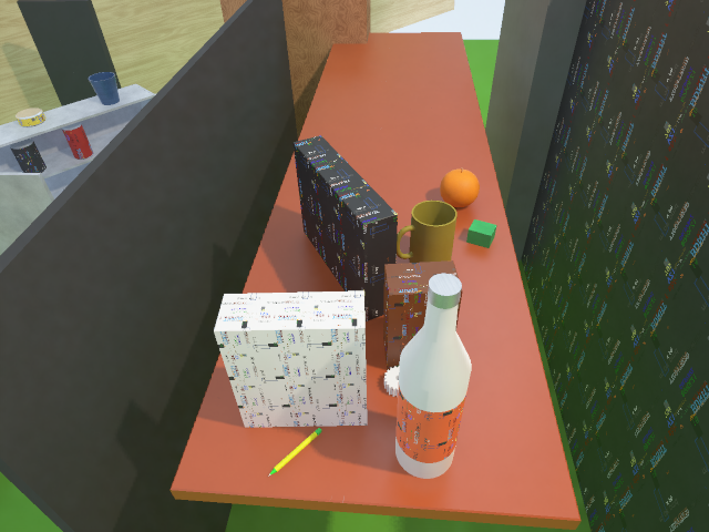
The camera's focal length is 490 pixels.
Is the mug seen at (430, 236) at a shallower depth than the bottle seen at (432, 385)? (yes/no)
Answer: No.
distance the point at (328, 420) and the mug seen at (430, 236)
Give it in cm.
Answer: 36.0 centimeters.
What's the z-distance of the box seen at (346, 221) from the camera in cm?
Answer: 75.5 centimeters.
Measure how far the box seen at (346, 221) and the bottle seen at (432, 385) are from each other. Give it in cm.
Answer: 33.1 centimeters.
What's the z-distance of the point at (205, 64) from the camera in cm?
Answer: 114.5 centimeters.
